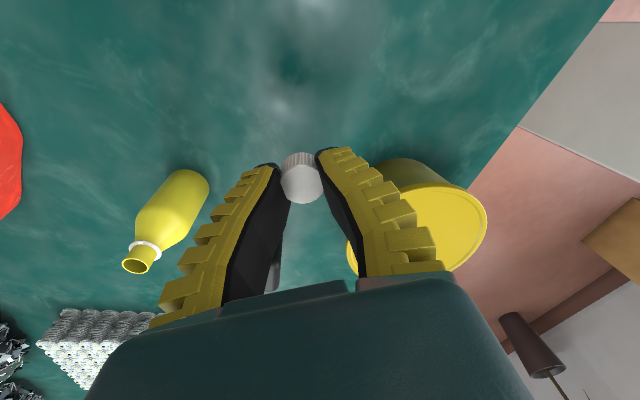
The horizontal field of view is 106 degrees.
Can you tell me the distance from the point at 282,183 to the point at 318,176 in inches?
0.79

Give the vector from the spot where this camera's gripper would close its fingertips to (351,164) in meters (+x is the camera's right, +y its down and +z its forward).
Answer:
(0.024, -0.006, -0.029)

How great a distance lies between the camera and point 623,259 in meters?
1.40

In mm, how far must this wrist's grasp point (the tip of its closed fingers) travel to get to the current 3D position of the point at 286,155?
163

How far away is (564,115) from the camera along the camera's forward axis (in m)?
0.62

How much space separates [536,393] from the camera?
210.6 cm

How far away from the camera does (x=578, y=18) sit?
233mm

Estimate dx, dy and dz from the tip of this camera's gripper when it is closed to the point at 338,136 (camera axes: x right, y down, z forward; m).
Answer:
(0.032, -0.064, 0.145)

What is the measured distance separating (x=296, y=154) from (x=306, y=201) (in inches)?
1.09

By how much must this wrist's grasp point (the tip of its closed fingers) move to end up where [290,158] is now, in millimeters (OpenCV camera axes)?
(-7, -13, -1)

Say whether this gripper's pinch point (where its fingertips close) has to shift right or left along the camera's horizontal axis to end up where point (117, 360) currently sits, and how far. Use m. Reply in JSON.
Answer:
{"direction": "left", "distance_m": 0.031}

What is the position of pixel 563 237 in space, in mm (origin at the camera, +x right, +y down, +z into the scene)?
(1571, 242, 1575)

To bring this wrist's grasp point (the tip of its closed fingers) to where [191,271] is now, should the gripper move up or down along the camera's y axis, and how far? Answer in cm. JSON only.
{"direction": "down", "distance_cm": 3.6}

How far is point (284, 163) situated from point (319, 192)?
26 mm

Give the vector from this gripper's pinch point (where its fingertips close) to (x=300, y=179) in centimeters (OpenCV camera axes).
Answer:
(-0.1, -0.1, -0.7)

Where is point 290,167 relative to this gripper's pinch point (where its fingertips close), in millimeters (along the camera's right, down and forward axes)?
(-5, -7, -11)

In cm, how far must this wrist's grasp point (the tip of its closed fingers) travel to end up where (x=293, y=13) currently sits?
17.2

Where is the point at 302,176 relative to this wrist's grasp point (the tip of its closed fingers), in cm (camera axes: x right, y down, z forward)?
(0.1, -0.2, -0.8)

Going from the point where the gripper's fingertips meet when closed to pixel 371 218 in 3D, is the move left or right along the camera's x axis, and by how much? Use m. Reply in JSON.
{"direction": "right", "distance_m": 0.027}

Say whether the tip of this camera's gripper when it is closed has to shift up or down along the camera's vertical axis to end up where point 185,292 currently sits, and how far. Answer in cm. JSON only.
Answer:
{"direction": "down", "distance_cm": 3.8}
